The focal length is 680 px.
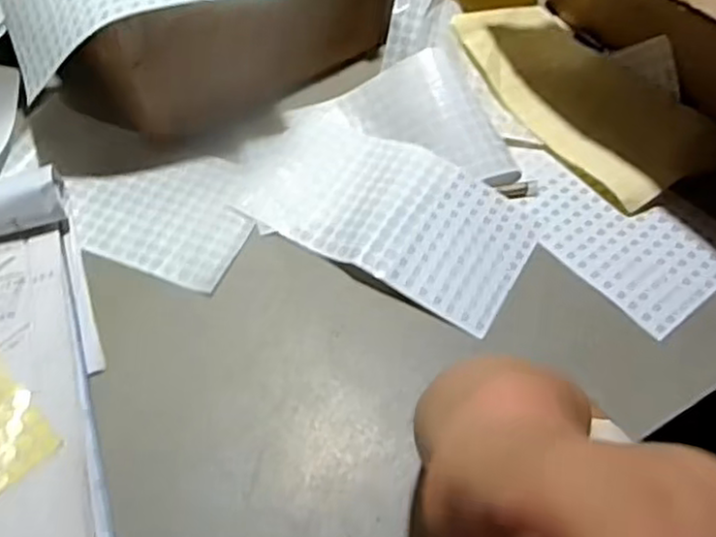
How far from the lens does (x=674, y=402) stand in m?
0.456

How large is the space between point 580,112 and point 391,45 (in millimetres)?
175

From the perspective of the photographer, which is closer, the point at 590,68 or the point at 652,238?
the point at 652,238

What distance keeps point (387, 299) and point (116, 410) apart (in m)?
0.199

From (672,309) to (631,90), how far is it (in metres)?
0.214

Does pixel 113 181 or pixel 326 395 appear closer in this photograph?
pixel 326 395

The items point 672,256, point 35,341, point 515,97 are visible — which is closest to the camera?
point 35,341

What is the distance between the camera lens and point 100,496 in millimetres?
404

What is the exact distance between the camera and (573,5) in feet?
2.201

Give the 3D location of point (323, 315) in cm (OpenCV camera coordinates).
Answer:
(-2.5, 3.4, 48.8)

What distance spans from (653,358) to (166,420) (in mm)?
331

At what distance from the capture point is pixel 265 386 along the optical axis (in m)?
0.462

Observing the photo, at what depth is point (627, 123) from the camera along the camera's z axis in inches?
23.25

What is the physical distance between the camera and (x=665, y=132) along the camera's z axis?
58.0cm

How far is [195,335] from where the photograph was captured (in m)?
0.475

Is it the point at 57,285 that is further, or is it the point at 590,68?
the point at 590,68

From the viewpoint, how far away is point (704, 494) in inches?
4.58

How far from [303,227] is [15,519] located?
0.276 meters

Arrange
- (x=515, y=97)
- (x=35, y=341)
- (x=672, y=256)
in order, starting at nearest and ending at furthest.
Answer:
(x=35, y=341) < (x=672, y=256) < (x=515, y=97)

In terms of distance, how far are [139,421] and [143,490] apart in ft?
0.151

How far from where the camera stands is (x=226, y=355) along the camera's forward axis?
0.470 m

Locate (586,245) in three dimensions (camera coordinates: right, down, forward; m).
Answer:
(0.174, -0.017, 0.530)

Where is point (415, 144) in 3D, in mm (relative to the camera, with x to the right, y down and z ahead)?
(47, -101, 562)
